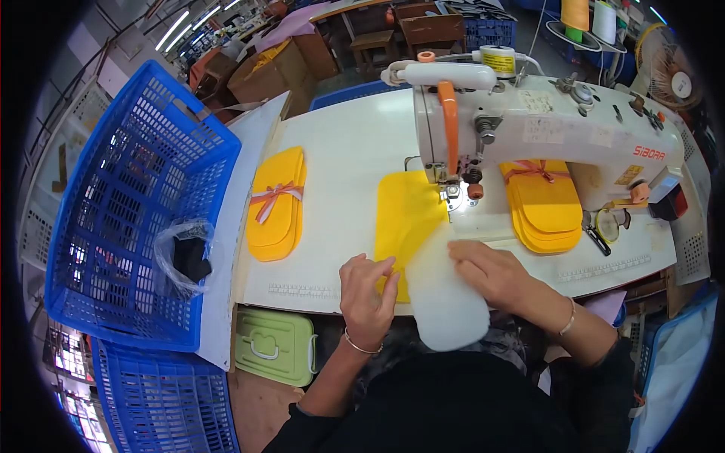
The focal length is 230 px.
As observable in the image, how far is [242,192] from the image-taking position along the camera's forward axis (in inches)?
21.63

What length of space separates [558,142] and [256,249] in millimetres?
528

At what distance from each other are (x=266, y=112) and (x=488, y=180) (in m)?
0.730

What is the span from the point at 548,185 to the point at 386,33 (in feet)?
5.995

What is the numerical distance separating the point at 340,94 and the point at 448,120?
1.221 m

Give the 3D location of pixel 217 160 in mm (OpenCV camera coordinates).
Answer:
(-544, -240, 666)

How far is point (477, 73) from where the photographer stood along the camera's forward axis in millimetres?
137

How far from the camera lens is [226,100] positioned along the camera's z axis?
1.464m

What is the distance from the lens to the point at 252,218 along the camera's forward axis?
449 millimetres

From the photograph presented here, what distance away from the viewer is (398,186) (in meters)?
0.409

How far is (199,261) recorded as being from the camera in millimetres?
496

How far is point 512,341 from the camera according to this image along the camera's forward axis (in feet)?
1.285

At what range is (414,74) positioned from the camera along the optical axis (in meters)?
0.175

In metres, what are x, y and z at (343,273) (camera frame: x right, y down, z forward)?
(-0.034, 0.057, 0.285)

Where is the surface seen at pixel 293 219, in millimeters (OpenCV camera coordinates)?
(-153, -17, 439)

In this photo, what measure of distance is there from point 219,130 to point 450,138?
0.717 metres

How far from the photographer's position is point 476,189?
0.243 meters

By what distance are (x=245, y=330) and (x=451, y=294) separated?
56.1cm
